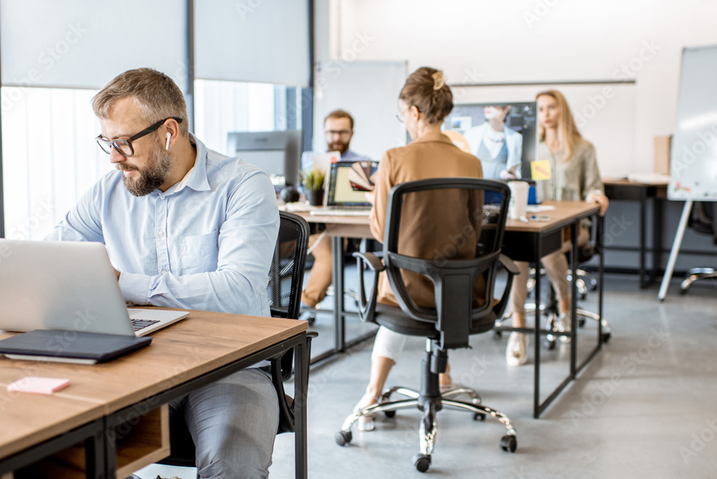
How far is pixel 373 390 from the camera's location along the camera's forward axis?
9.52 ft

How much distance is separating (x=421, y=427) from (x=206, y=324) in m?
1.28

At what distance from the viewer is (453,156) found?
268cm

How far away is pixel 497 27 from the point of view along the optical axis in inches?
258

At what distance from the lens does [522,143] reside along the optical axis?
349 cm

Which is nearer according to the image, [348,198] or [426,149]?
[426,149]

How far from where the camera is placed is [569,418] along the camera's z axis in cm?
295

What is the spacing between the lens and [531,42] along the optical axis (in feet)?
21.1

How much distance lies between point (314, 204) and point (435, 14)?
11.6 ft

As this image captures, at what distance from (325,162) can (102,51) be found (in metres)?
1.44

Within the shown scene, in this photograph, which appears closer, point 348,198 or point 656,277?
point 348,198

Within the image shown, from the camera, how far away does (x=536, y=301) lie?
2921 mm

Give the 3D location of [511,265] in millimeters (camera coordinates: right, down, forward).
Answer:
(528, 91, 2572)

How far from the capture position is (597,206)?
3639mm

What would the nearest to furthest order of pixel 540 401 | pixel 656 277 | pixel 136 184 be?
pixel 136 184 < pixel 540 401 < pixel 656 277

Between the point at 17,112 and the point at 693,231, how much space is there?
16.5ft

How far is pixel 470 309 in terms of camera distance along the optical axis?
96.7 inches

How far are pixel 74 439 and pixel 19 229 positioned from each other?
3319 mm

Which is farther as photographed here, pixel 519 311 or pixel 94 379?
pixel 519 311

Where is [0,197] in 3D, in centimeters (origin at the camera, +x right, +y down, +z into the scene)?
(-175, -20, 371)

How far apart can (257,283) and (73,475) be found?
67 cm

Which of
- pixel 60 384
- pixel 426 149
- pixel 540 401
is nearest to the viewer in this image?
pixel 60 384

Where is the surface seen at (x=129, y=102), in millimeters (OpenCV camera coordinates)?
(-524, -313, 1735)
